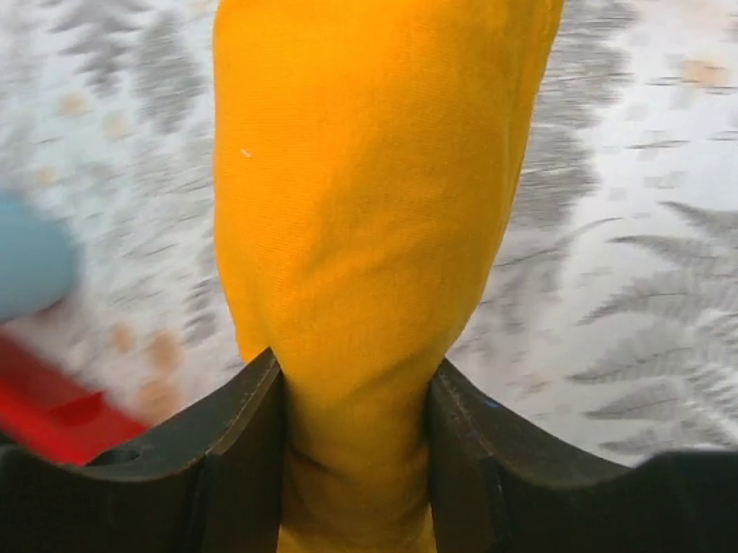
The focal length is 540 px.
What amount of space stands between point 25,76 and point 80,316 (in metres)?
0.177

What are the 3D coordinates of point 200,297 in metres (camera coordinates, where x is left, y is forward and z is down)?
(0.110, 0.350, 0.014)

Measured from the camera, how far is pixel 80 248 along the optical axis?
1.256 ft

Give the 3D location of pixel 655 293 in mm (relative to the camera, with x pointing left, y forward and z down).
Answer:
(-137, 258, 8)

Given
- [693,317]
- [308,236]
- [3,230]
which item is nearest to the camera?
[308,236]

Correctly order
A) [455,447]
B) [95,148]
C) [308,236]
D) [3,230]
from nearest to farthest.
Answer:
[455,447] → [308,236] → [3,230] → [95,148]

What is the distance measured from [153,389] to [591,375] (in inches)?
11.08

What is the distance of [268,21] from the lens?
0.104 m

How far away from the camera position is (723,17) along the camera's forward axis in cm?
24.0

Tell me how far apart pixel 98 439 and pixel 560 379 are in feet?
0.892

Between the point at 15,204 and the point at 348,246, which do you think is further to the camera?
the point at 15,204

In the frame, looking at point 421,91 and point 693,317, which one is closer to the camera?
point 421,91

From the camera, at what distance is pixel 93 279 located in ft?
1.252

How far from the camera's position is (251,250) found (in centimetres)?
11.2

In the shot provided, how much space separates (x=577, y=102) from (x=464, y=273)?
0.628 ft

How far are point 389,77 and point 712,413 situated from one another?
24.5cm

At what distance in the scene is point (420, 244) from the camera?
0.343ft

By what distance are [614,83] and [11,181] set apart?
410 millimetres

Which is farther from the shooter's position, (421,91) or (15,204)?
(15,204)

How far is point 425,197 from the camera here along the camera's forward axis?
103 mm

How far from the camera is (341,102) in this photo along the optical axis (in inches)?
3.89

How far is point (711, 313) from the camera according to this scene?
9.87 inches

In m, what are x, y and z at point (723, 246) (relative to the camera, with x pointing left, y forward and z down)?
(-0.162, 0.247, -0.014)
